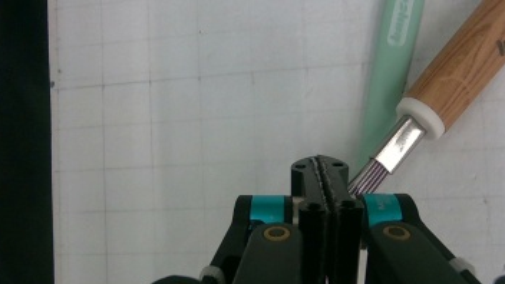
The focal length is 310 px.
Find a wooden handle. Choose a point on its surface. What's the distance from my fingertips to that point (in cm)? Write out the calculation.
Where the fingertips would meet: pixel (308, 189), depth ≈ 11.2 cm
Wooden handle: pixel (494, 32), depth ≈ 11.2 cm
Forward = object depth − fingertip depth = 11.2 − 11.2 = 0.0 cm
Right of the fingertips ≈ 6.7 cm
Down from the fingertips ≈ -5.7 cm
Straight-line distance = √(forward² + right² + down²) = √(0.0² + 6.7² + (-5.7)²) = 8.8 cm
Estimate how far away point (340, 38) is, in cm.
13.4
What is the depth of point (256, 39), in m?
0.14
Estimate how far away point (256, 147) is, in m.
0.14
